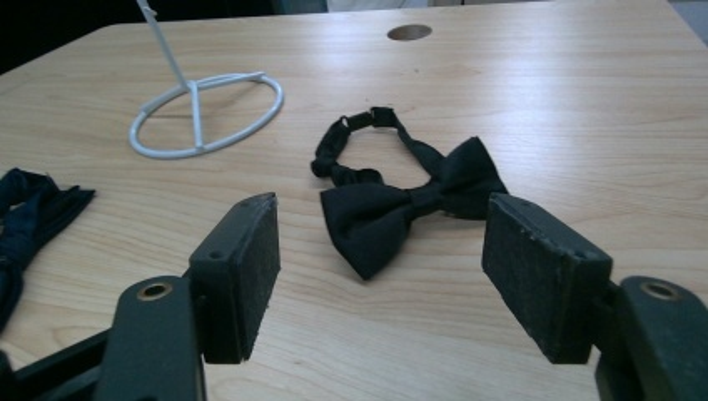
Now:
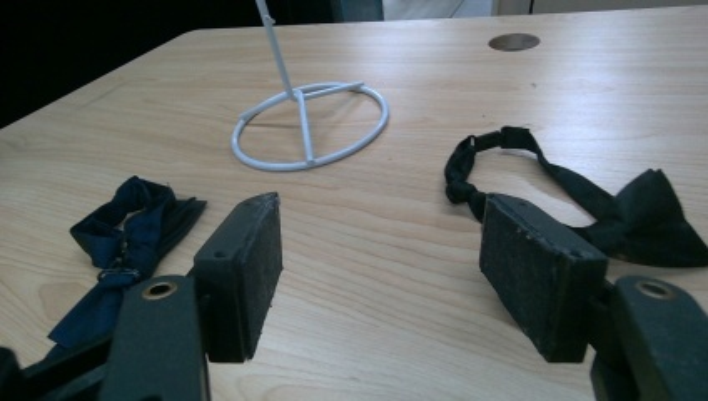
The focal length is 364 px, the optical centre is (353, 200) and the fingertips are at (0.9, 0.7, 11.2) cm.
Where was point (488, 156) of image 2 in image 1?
[361, 135]
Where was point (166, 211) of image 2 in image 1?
[43, 200]
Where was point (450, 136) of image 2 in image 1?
[333, 119]
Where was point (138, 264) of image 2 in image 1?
[9, 251]
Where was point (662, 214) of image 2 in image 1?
[475, 175]
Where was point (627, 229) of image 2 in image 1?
[441, 188]
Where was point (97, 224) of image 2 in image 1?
out of view
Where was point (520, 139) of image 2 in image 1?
[386, 118]
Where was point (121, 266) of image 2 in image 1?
out of view
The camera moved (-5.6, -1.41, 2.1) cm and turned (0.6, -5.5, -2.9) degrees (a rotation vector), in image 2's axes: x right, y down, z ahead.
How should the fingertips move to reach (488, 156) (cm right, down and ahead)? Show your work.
Match in image 1: (361, 135)
Lens distortion: small
Corrected for the turn = (361, 135) rotated by (-0.6, 5.5, 2.9) degrees = (399, 140)
Disparity in x = 399 − 488 = -89 px
Pixels from centre = 399 − 353 = 46 px
Depth = (focal length × move right − pixels from centre × move ahead) ÷ disparity = (364 × (-5.6) − 46 × 2.1) ÷ (-89) = (-2038.4 − 96.6) ÷ (-89) = -2135 ÷ (-89) = 24.0 cm
Right of the camera = (x − centre x) × depth ÷ focal length = (488 − 353) × 24.0 ÷ 364 = 8.9 cm
Down from the camera = (y − centre y) × depth ÷ focal length = (156 − 200) × 24.0 ÷ 364 = -2.9 cm
Offset = (right, down, depth) − fingertips = (8.9, -2.9, 24.0) − (0.9, 0.7, 11.2) = (8.0, -3.6, 12.8) cm
If I closed now, would that point be between the fingertips? no
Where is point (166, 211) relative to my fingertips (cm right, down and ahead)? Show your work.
Match in image 1: (43, 200)
Lens distortion: small
Corrected for the turn = (43, 200) rotated by (-0.6, 5.5, 2.9) degrees = (99, 190)
Disparity in x = 99 − 166 = -67 px
Pixels from centre = 99 − 353 = -254 px
Depth = (focal length × move right − pixels from centre × move ahead) ÷ disparity = (364 × (-5.6) − (-254) × 2.1) ÷ (-67) = (-2038.4 − (-533.4)) ÷ (-67) = -1505 ÷ (-67) = 22.5 cm
Right of the camera = (x − centre x) × depth ÷ focal length = (166 − 353) × 22.5 ÷ 364 = -11.6 cm
Down from the camera = (y − centre y) × depth ÷ focal length = (211 − 200) × 22.5 ÷ 364 = 0.7 cm
Offset = (right, down, depth) − fingertips = (-11.6, 0.7, 22.5) − (0.9, 0.7, 11.2) = (-12.5, 0.0, 11.3) cm
If I closed now, would that point be between the fingertips? no
